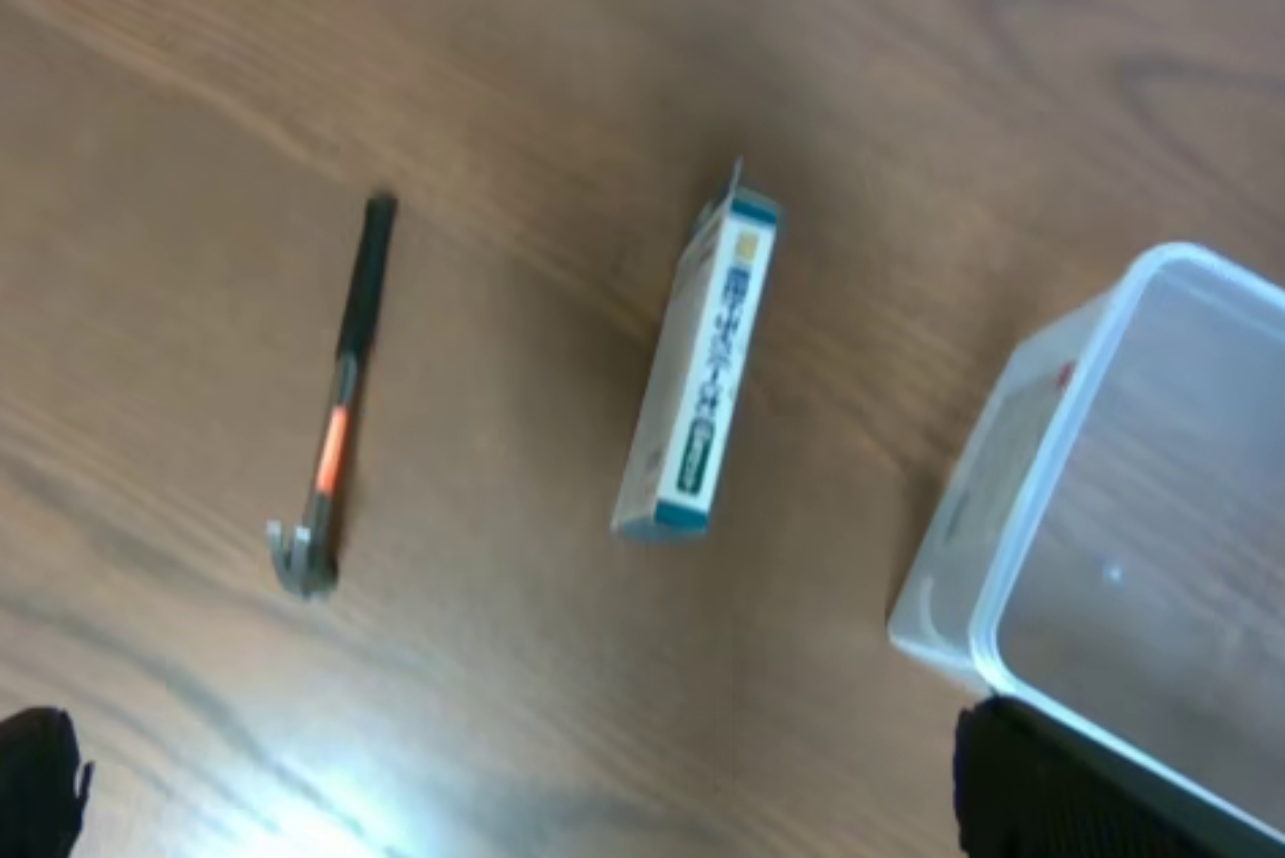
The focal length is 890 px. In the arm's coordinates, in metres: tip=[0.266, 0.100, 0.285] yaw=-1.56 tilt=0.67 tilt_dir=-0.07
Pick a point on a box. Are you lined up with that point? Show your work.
Box: pixel (668, 472)
Where the gripper would land, going straight down: (473, 652)
Offset right in the image ≈ 0.069 m
Offset up in the image ≈ 0.067 m
Image right, in the arm's axes = (cos(yaw), sin(yaw)) = (cos(-1.56), sin(-1.56)) = (0.011, -1.000)
Image up, in the arm's axes = (-sin(yaw), cos(yaw)) = (1.000, 0.011)
Move = offset right * image right + offset up * image up = 0.069 * (0.011, -1.000) + 0.067 * (1.000, 0.011) = (0.068, -0.068) m
Target = tip + move = (0.266, 0.100) + (0.068, -0.068) = (0.334, 0.032) m
Distance to move = sqrt(0.068^2 + (-0.068)^2) = 0.096 m
Lined up (within 0.02 m)? 0.096 >= 0.02, so no
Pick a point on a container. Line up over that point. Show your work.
Container: pixel (1147, 589)
Where the gripper would land, going straight down: (473, 652)
Offset right in the image ≈ 0.311 m
Offset up in the image ≈ 0.031 m
Image right, in the arm's axes = (cos(yaw), sin(yaw)) = (cos(-1.56), sin(-1.56)) = (0.011, -1.000)
Image up, in the arm's axes = (-sin(yaw), cos(yaw)) = (1.000, 0.011)
Move = offset right * image right + offset up * image up = 0.311 * (0.011, -1.000) + 0.031 * (1.000, 0.011) = (0.034, -0.311) m
Target = tip + move = (0.266, 0.100) + (0.034, -0.311) = (0.300, -0.211) m
Distance to move = sqrt(0.034^2 + (-0.311)^2) = 0.313 m
Lined up to begin with (within 0.02 m)? 0.313 >= 0.02, so no
